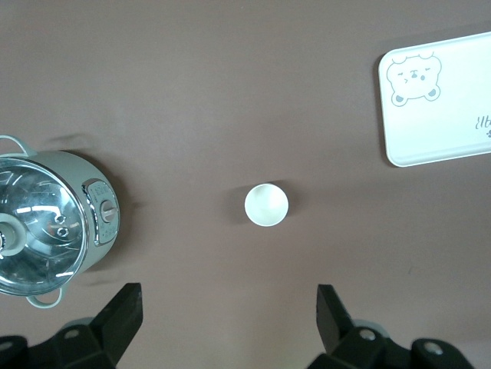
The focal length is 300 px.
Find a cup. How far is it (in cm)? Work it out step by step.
Pixel: (266, 201)
Opposite edges: (245, 204), (288, 204)
Size in pixels = 288 - 245 = 43 px
True size ≈ 7.6 cm
Depth = focal length · true size / size in pixels = 300 · 7.6 / 43 = 53.0 cm
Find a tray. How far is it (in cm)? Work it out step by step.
Pixel: (435, 84)
Opposite edges: (433, 43), (446, 159)
Size in pixels = √((446 - 433)² + (159 - 43)²) = 117 px
True size ≈ 22.1 cm
Depth = focal length · true size / size in pixels = 300 · 22.1 / 117 = 56.7 cm
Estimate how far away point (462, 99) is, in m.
0.567
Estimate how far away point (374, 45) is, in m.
0.558
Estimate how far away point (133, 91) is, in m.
0.584
